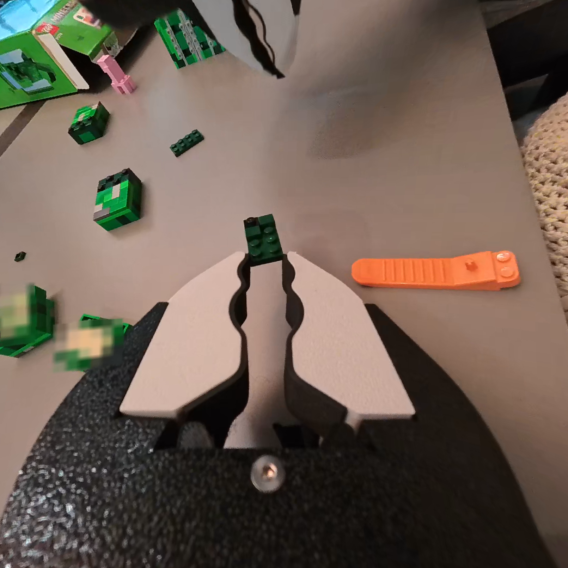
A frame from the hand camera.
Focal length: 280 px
Between the spot at pixel (213, 171) and the spot at pixel (199, 404), the one closer to the camera is the spot at pixel (199, 404).
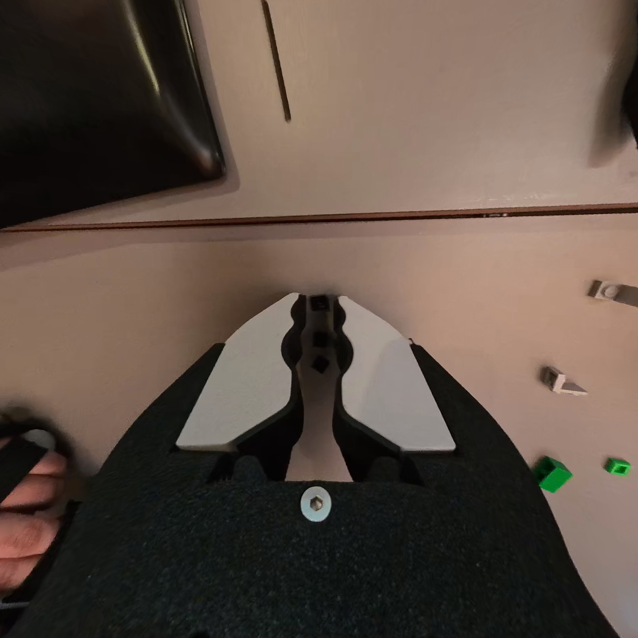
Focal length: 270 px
Between the spot at pixel (358, 255) and the spot at pixel (452, 506), the one closer to the camera is the spot at pixel (452, 506).
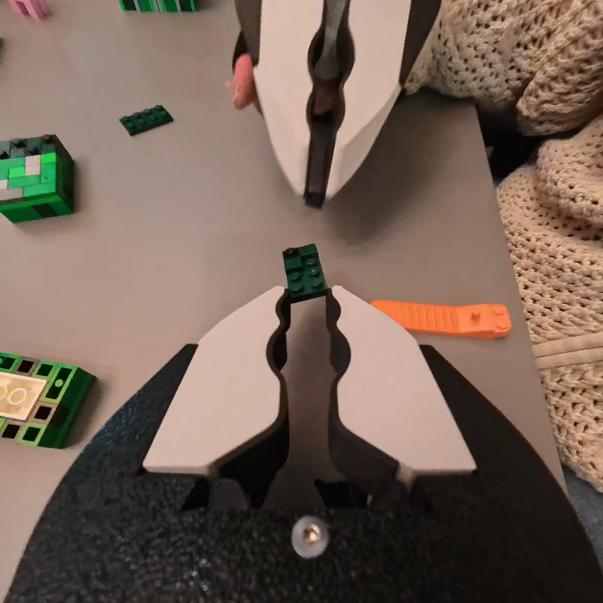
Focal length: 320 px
Between the spot at pixel (187, 322) and the spot at pixel (188, 114), the one closer to the camera is the spot at pixel (187, 322).
